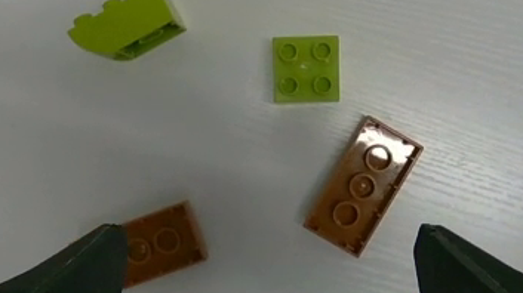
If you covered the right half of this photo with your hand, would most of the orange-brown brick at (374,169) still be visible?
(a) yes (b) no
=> (b) no
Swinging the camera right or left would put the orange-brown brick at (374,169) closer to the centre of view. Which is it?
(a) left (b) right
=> (b) right
